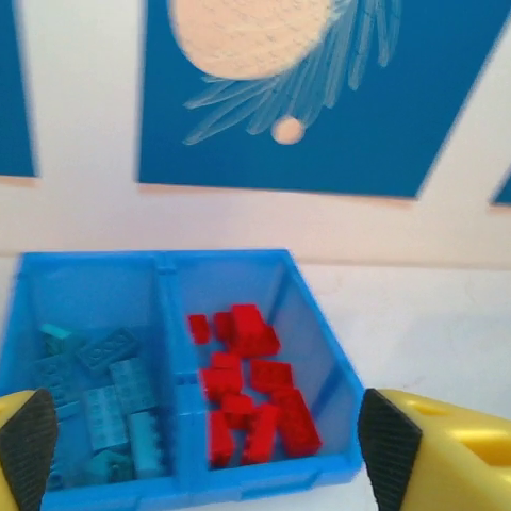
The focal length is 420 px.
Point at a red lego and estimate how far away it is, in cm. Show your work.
Position in the image: (299, 433)
Endpoints: (279, 427), (311, 418)
Size in pixels = sqrt((311 - 279)^2 + (427 - 418)^2) = 33 px
True size: about 3.5 cm
Depth = focal length * true size / size in pixels = 420 * 3.5 / 33 = 44.5 cm
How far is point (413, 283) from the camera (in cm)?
66.0
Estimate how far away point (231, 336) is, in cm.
50.3
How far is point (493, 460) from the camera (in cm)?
7.0
